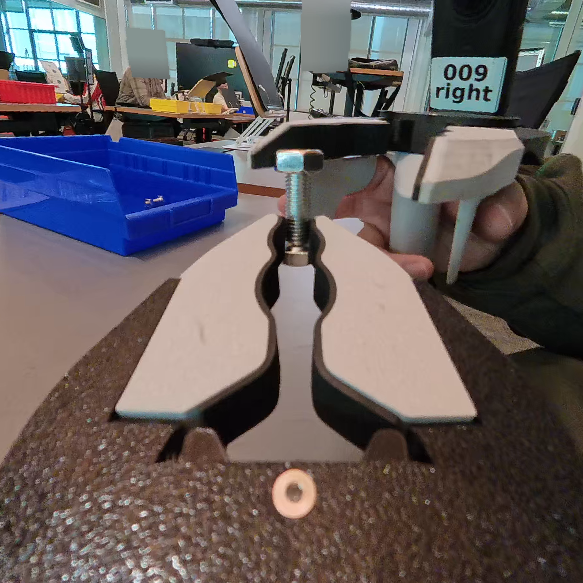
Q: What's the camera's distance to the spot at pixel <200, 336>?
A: 3.1 inches
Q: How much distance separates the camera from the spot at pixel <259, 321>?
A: 3.3 inches
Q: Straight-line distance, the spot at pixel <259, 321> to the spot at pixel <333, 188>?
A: 4.5 inches
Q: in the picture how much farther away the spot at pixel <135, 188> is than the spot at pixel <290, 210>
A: 19.7 inches
